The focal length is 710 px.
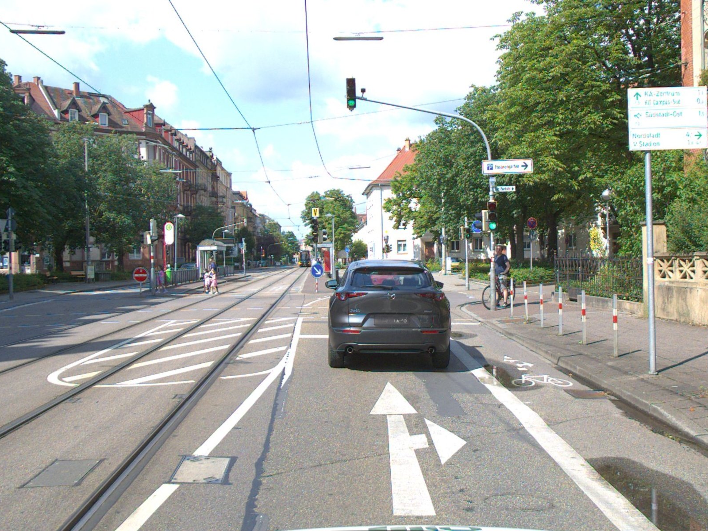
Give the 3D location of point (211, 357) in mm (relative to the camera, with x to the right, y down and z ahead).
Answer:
(-2249, 1382, 11401)

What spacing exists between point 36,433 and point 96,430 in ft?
1.67

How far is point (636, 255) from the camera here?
17.3 m

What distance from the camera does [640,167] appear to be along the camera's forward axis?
16.1 meters

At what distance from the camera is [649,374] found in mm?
8891

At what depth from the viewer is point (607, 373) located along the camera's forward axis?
9.30 meters

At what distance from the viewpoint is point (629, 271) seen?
17.9m

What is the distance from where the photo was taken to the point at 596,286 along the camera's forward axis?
20014 millimetres

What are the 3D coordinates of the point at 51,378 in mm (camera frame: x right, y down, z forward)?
(-4004, 1418, 9663)

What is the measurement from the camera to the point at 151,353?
39.5 ft

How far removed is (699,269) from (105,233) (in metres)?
52.9

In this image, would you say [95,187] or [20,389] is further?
[95,187]

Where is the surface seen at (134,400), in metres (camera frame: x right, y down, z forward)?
(-2.39, 1.41, 7.91)

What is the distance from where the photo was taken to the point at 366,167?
5549 centimetres

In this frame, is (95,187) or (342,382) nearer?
(342,382)

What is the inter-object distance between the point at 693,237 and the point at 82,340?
490 inches

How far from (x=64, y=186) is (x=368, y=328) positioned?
43652 millimetres

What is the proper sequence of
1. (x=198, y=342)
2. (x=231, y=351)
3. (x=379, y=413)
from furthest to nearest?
(x=198, y=342)
(x=231, y=351)
(x=379, y=413)

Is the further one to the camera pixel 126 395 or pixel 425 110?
pixel 425 110

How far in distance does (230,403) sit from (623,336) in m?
8.03

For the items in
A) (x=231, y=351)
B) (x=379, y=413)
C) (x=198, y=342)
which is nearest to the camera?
(x=379, y=413)

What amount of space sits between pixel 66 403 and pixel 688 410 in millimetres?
6580

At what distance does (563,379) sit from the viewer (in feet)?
30.9
